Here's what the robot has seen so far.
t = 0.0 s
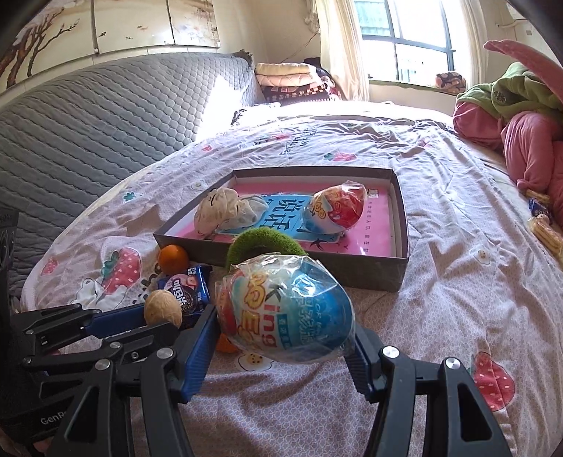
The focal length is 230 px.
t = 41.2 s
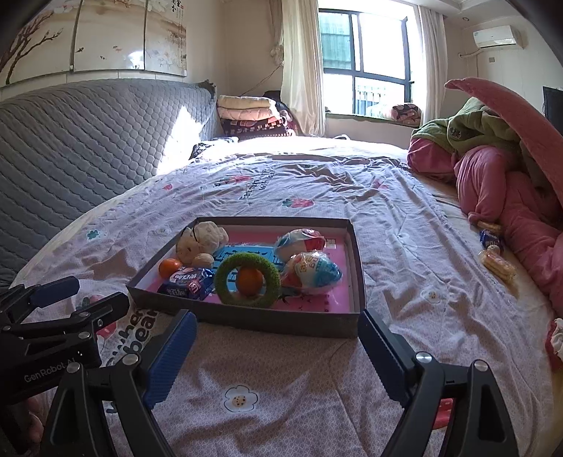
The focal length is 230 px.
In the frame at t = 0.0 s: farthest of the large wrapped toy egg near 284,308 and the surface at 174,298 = surface at 174,298
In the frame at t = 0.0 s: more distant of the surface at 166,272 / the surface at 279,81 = surface at 279,81
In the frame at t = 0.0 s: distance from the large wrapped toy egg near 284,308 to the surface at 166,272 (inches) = 8.3
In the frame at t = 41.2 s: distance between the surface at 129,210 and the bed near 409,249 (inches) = 28.5
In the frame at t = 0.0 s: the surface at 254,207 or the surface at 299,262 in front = surface at 299,262
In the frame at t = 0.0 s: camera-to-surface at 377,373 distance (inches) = 2.5
